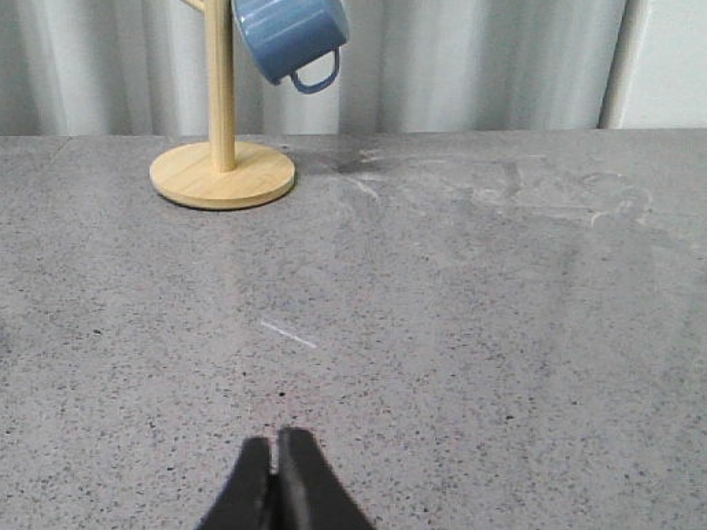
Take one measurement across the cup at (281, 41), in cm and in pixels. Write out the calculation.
True size ≈ 7.9 cm
Endpoints: (243, 41), (346, 41)
Size in the image = 346 - 243 = 103 px
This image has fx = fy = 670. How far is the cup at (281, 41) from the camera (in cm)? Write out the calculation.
Depth = focal length × true size / size in the image = 670 × 7.9 / 103 = 51.4 cm
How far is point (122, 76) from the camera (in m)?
0.71
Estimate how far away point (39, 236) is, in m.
0.52
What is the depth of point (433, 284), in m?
0.45
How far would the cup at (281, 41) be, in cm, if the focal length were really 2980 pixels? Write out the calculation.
Depth = focal length × true size / size in the image = 2980 × 7.9 / 103 = 228.6 cm
